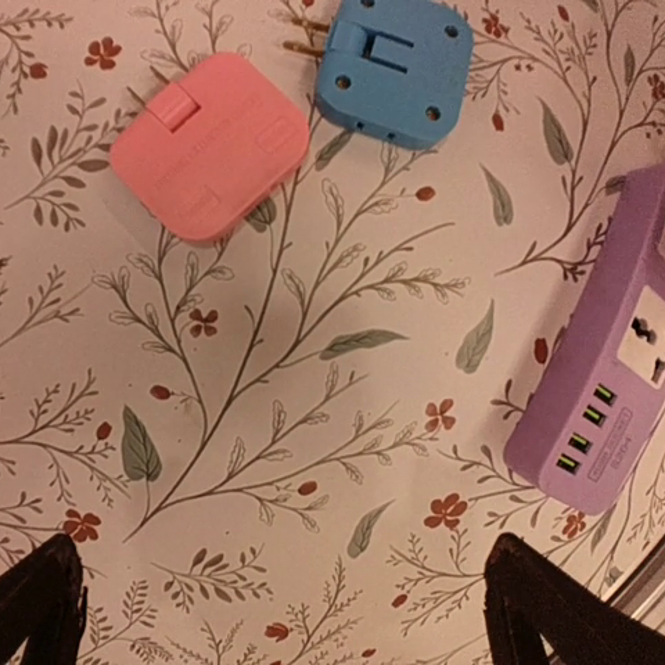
Input: Suppose someone nudged the purple power strip at [578, 442] farther from the gripper. In the camera's view, would it shift right or left?
Output: right
Input: If your gaze crosses the photo side to side and lands on the purple power strip at [578, 442] earlier than the pink adapter at [220, 137], which edge is it heading toward, right or left?
Output: left
